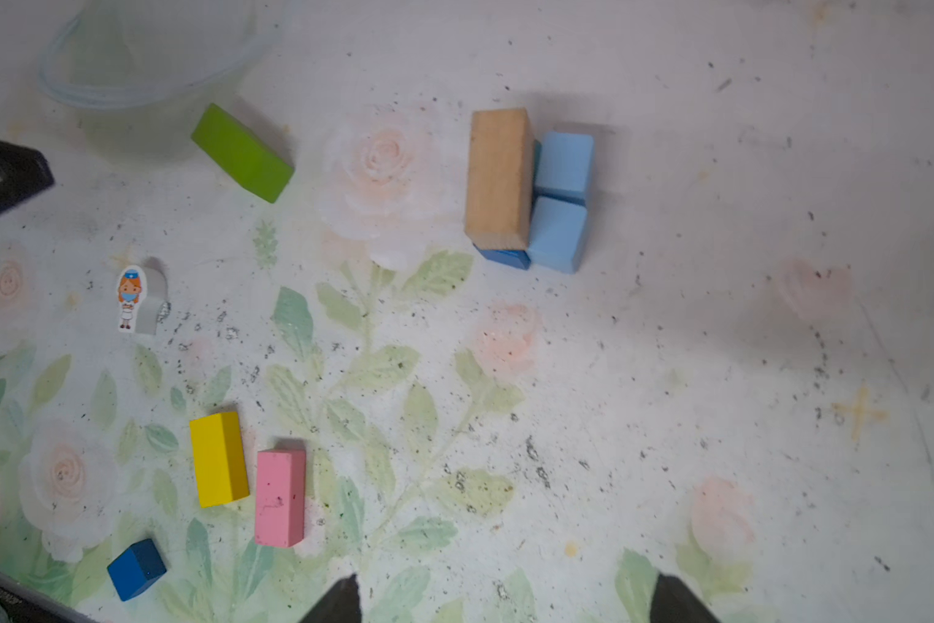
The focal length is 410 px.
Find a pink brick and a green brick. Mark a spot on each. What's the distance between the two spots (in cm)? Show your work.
Pink brick: at (278, 464), depth ≈ 28.5 cm
Green brick: at (245, 158), depth ≈ 28.4 cm
Difference across the image ≈ 19.9 cm
Depth difference = 28.5 − 28.4 = 0.1 cm
Straight-line distance = √(difference across the image² + depth difference²) = √(19.9² + 0.1²) = 19.9 cm
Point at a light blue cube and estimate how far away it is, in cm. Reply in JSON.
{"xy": [568, 150], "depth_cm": 23.3}
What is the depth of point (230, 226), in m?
0.320
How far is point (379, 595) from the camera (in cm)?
28.0
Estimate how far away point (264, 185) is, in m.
0.297
